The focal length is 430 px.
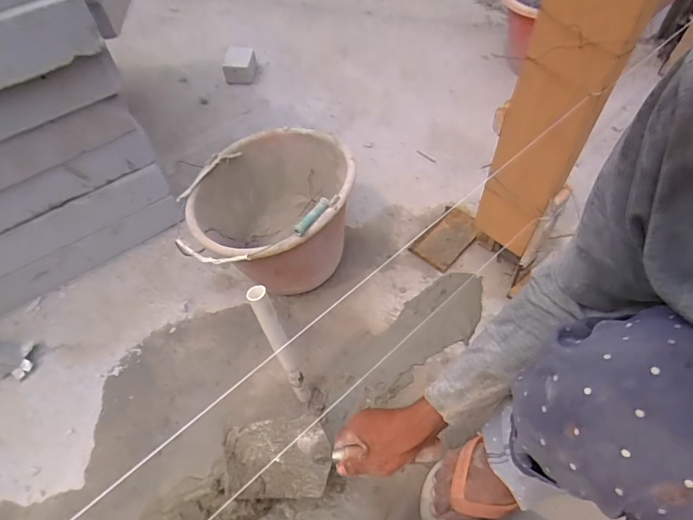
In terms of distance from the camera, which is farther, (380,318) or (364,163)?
(364,163)

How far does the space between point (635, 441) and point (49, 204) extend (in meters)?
0.90

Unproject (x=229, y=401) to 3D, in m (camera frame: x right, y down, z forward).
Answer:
(-0.198, 0.240, 0.723)

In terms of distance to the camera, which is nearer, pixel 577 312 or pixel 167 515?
pixel 577 312

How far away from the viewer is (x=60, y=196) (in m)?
0.78

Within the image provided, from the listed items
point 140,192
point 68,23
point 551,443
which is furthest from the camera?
point 140,192

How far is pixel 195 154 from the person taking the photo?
1128mm

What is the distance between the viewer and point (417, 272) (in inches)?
33.36

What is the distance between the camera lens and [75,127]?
715 mm

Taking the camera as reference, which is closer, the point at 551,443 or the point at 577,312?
the point at 551,443

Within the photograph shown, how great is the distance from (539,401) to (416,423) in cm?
23.3

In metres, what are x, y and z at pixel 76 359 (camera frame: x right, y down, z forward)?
(-0.489, 0.181, 0.780)

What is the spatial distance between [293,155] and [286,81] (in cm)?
56.1

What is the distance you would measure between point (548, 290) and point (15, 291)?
3.088 feet

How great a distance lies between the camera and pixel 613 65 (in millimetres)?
470

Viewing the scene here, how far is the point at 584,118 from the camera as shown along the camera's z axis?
0.52m

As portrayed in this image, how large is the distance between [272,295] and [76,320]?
38.2 centimetres

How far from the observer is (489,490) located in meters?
0.57

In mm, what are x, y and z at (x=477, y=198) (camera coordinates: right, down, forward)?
(297, -139, 980)

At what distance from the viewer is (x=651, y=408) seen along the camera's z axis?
0.683 feet

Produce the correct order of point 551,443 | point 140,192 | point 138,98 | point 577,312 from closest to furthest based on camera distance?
point 551,443 < point 577,312 < point 140,192 < point 138,98

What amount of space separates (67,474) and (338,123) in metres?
0.96

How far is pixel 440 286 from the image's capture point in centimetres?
82.7
